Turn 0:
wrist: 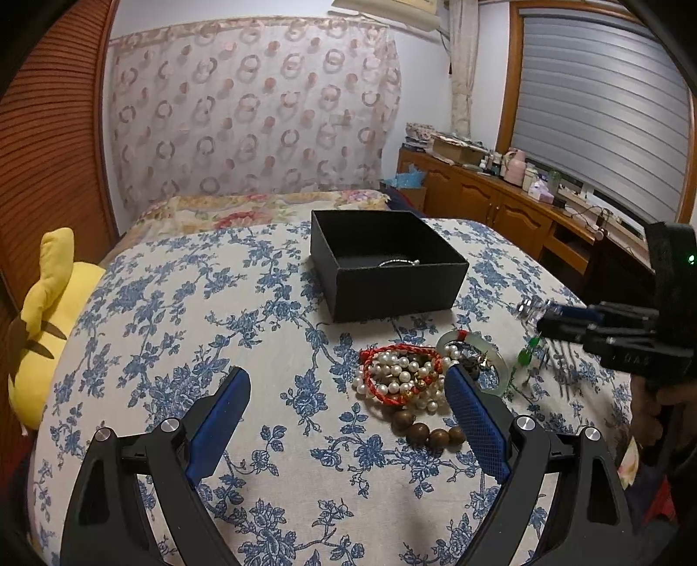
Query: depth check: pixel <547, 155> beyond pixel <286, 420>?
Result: Yes
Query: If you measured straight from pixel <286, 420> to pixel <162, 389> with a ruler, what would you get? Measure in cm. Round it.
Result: 10
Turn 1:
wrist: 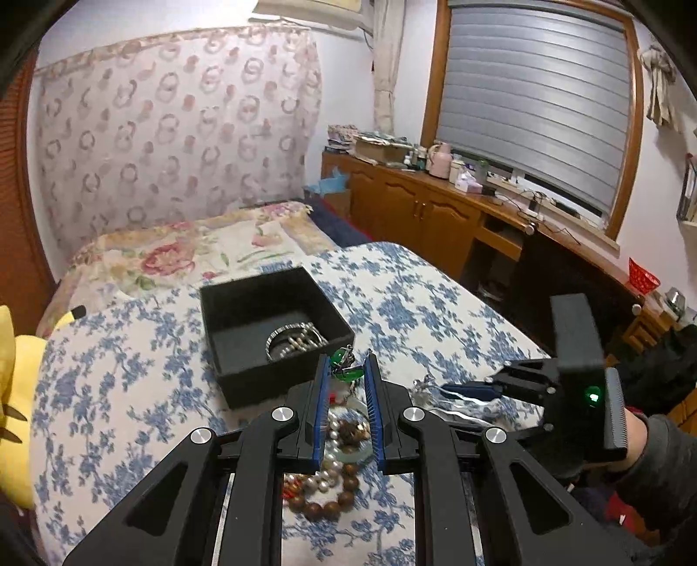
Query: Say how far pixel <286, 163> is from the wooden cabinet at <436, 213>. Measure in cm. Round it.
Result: 130
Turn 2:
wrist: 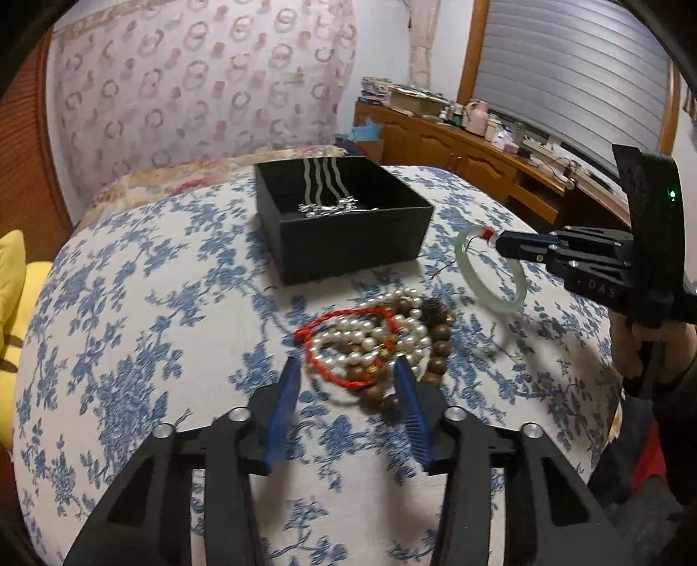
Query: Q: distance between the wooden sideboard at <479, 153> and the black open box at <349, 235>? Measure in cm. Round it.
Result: 142
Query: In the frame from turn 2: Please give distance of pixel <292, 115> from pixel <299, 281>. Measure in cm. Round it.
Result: 209
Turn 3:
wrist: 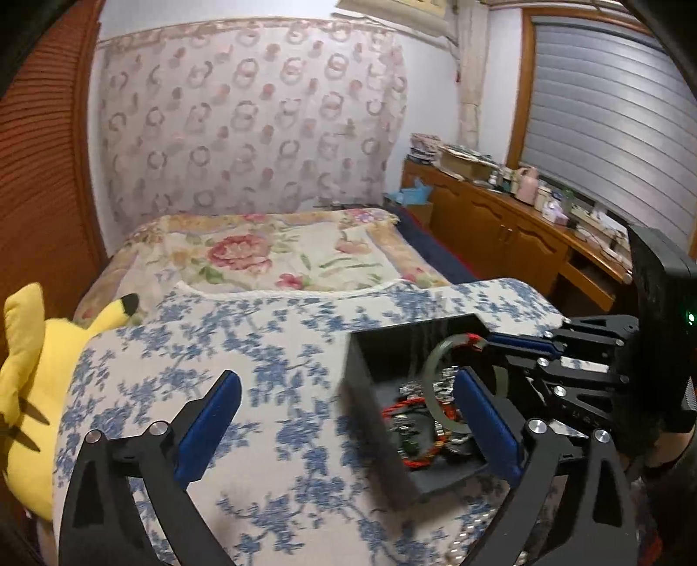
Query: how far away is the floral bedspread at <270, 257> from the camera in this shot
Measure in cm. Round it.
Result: 94
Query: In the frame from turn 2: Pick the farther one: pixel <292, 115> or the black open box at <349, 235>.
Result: pixel <292, 115>
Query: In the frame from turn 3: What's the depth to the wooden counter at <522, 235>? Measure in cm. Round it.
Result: 119
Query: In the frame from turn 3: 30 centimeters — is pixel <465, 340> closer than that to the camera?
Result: Yes
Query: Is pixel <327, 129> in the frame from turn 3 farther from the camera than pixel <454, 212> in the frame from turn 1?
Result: Yes
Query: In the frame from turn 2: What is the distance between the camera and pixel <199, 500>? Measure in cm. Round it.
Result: 9
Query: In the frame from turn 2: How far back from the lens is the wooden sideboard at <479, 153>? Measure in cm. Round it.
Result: 118
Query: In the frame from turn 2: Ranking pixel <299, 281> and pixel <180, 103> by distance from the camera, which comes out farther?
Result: pixel <180, 103>
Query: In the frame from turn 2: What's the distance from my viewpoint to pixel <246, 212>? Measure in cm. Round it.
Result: 27
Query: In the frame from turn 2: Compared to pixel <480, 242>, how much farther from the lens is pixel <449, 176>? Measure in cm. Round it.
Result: 17
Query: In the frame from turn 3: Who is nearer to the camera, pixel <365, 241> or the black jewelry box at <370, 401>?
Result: black jewelry box at <370, 401>
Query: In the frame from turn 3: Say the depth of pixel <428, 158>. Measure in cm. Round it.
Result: 185
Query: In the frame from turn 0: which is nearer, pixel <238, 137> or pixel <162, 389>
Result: pixel <162, 389>
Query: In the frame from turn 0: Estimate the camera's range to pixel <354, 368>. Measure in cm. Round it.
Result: 20
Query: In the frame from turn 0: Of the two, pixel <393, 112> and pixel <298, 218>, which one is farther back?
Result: pixel <393, 112>
